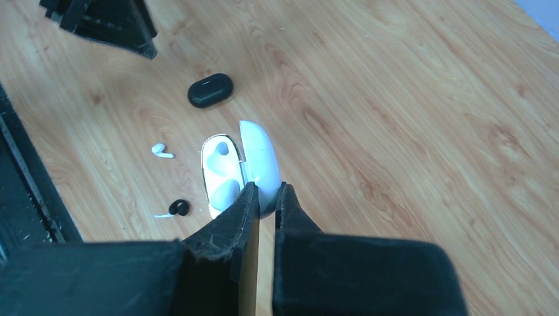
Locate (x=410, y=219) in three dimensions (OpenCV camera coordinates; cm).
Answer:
(17.4, 8.2, 36.6)

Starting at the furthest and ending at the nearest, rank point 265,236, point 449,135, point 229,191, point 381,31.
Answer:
point 381,31 > point 449,135 > point 229,191 > point 265,236

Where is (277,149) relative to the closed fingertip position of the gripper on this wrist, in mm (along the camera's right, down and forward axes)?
(8, -28, 246)

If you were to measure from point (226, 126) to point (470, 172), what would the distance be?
337 millimetres

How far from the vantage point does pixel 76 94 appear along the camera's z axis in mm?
434

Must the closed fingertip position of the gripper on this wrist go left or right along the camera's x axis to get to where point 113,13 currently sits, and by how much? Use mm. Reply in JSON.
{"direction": "left", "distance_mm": 144}

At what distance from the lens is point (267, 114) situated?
0.41 m

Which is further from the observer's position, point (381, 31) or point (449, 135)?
point (381, 31)

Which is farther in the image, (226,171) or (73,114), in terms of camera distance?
(73,114)

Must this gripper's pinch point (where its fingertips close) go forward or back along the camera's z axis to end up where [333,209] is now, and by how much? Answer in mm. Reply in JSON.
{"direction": "forward", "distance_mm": 226}

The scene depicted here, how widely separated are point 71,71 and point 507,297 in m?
0.69

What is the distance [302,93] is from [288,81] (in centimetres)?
2.9

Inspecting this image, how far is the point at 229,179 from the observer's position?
0.15 m

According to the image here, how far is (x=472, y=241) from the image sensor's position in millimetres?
355

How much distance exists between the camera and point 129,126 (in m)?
0.42

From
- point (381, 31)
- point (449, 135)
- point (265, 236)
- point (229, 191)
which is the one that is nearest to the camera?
point (265, 236)

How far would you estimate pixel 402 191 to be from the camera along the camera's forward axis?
0.37 meters

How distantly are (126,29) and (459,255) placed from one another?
45.9 cm

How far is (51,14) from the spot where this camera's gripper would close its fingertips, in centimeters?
24.4

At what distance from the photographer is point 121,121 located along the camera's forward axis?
1.378ft

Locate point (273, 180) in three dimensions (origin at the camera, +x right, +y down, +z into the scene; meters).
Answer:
(-0.001, 0.011, 0.136)

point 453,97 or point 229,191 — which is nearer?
point 229,191

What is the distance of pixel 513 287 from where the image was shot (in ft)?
1.12

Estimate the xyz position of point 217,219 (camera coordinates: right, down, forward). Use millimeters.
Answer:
(-20, 21, 94)

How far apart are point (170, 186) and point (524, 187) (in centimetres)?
47.2

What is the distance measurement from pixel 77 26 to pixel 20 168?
0.986 feet

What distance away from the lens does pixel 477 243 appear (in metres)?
0.35
